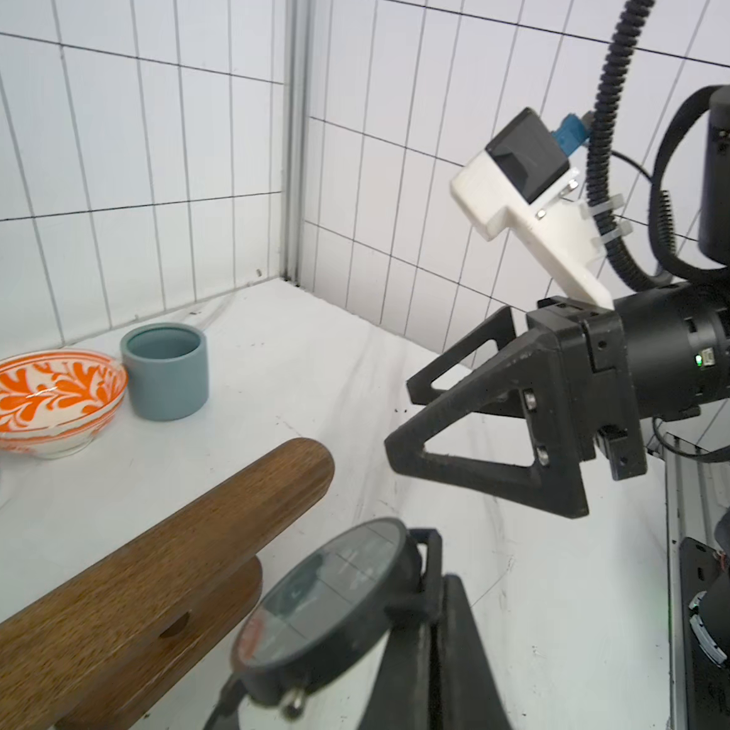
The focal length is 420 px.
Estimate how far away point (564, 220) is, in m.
0.187
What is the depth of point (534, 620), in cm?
35.2
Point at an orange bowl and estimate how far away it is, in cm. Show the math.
Pixel: (39, 403)
Opposite edges: (38, 351), (38, 456)
Size in the image = 456 - 351 = 105 px
True size: about 9.8 cm
Distance = focal length * true size / size in the image = 420 * 9.8 / 105 = 39.2 cm
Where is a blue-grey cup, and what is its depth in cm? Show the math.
Pixel: (156, 364)
Opposite edges: (161, 322), (170, 420)
Size in the image = sqrt((170 - 161)^2 + (420 - 322)^2) = 98 px
True size: about 9.9 cm
Distance = focal length * true size / size in the image = 420 * 9.9 / 98 = 42.4 cm
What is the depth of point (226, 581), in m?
0.303
